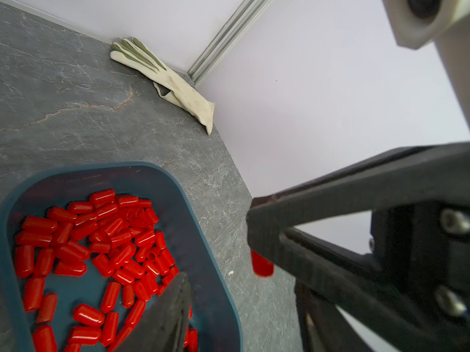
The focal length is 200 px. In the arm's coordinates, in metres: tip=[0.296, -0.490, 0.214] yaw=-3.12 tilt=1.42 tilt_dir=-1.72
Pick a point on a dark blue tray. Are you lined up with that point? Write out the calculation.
Dark blue tray: pixel (60, 185)
Spot straight below the gripper: (238, 283)
Error right in the image ≈ -0.091 m
Error up in the image ≈ 0.095 m
Image right, in the arm's axes = (cos(yaw), sin(yaw)) = (cos(-3.12), sin(-3.12)) = (-1.000, -0.022)
Image up, in the arm's axes = (-sin(yaw), cos(yaw)) = (0.022, -1.000)
Move = error right × image right + error up × image up = -0.091 × (-1.000, -0.022) + 0.095 × (0.022, -1.000) = (0.093, -0.093) m
Target = tip + move = (0.296, -0.490) + (0.093, -0.093) = (0.389, -0.583) m
Length of the move = √(0.093² + (-0.093)²) = 0.132 m
Lined up (within 0.02 m)? 0.132 ≥ 0.02, so no
